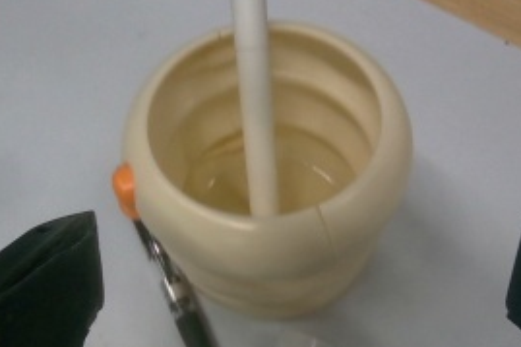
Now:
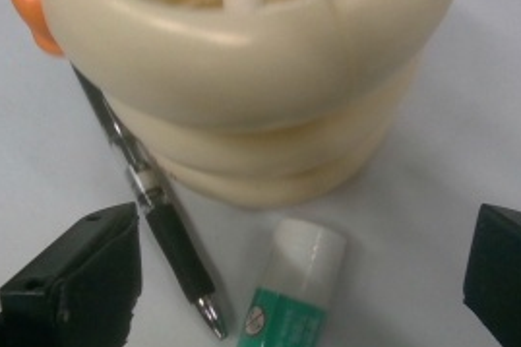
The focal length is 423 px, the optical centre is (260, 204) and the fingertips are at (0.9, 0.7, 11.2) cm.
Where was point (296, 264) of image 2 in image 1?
out of view
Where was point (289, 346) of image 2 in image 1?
out of view
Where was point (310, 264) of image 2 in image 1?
out of view
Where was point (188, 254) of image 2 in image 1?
out of view
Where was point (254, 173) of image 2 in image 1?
[265, 301]
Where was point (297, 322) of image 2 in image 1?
out of view
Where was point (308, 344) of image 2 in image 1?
out of view
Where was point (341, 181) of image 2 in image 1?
[331, 298]
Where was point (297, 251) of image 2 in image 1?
out of view
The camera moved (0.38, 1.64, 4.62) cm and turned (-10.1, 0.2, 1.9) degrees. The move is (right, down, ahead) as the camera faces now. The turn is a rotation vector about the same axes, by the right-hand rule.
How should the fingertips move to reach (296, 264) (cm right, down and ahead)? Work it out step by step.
Same point in image 1: out of view, so can't triangulate
Estimated depth ≈ 13.8 cm
Right of the camera = (x - centre x) · depth / focal length = (296 - 260) · 13.8 / 423 = 1.2 cm
Down from the camera = (y - centre y) · depth / focal length = (264 - 204) · 13.8 / 423 = 2.0 cm
Offset = (right, down, depth) - fingertips = (1.2, 2.0, 13.8) - (0.9, 0.7, 11.2) = (0.3, 1.3, 2.6) cm
Between the fingers? no
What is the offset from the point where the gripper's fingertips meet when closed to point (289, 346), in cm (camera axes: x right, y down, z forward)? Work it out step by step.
Same point in image 1: out of view, so can't triangulate
Estimated depth ≈ 13.1 cm
Right of the camera = (x - centre x) · depth / focal length = (289 - 260) · 13.1 / 423 = 0.9 cm
Down from the camera = (y - centre y) · depth / focal length = (346 - 204) · 13.1 / 423 = 4.4 cm
Offset = (right, down, depth) - fingertips = (0.9, 4.4, 13.1) - (0.9, 0.7, 11.2) = (0.0, 3.7, 1.9) cm
Between the fingers? no
